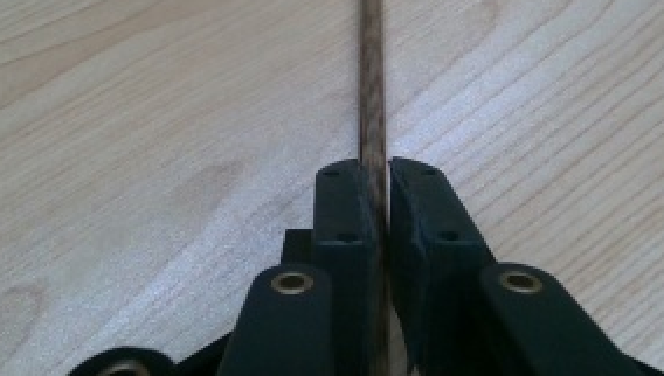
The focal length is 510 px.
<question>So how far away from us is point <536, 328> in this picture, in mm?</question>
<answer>62 millimeters</answer>
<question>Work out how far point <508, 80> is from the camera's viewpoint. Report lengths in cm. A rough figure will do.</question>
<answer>13 centimeters</answer>
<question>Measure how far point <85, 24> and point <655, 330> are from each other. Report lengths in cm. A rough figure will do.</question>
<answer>16 centimeters</answer>
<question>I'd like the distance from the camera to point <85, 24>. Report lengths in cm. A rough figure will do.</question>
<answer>14 centimeters</answer>
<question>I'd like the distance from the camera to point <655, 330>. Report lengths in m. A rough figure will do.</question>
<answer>0.10 meters</answer>
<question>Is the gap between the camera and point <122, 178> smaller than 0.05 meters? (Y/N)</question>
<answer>N</answer>
